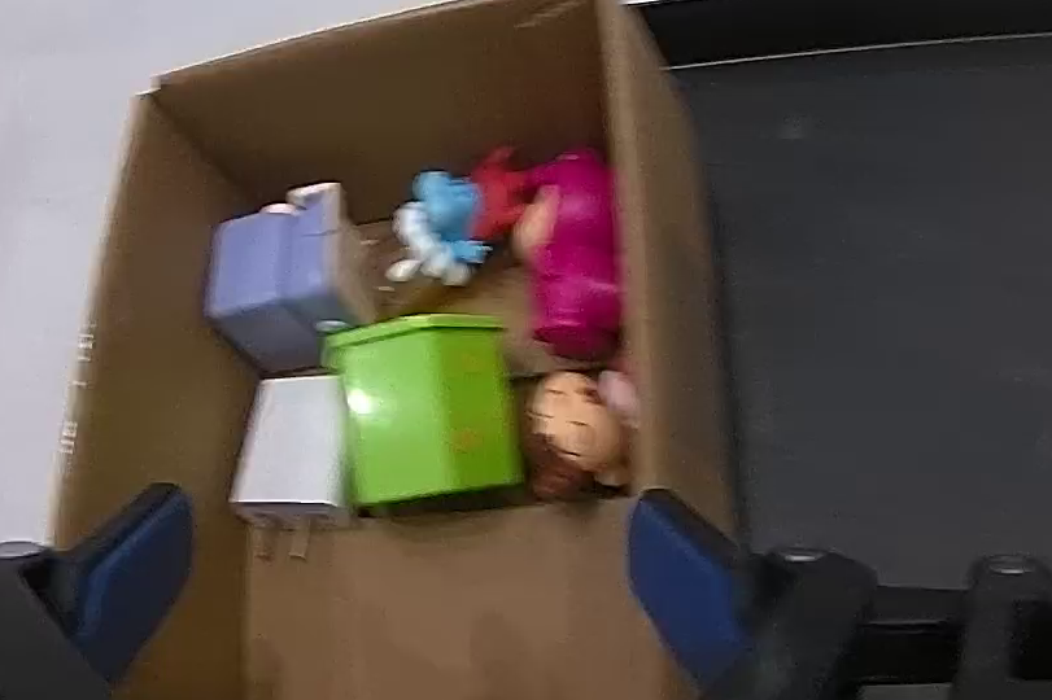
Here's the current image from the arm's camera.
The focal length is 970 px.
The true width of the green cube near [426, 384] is 4.5 cm.
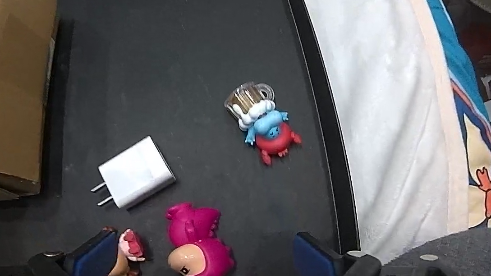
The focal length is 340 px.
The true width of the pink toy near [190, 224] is 2.6 cm.
